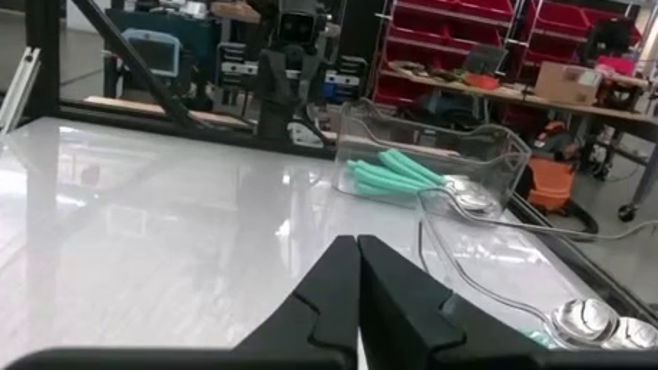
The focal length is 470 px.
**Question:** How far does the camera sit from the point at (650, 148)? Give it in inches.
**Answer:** The point at (650, 148) appears at a camera distance of 141.0 inches.

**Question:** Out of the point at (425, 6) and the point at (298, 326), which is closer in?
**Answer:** Of the point at (298, 326) and the point at (425, 6), the one nearer the lens is the point at (298, 326).

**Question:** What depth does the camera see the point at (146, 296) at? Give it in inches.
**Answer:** The point at (146, 296) is at a depth of 14.1 inches.

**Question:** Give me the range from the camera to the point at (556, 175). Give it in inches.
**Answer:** The point at (556, 175) lies at roughly 120.7 inches from the camera.

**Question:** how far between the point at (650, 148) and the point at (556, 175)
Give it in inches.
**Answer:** A string stretched from the point at (650, 148) to the point at (556, 175) would measure 43.3 inches.

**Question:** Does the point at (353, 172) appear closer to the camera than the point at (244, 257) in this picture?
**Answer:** no

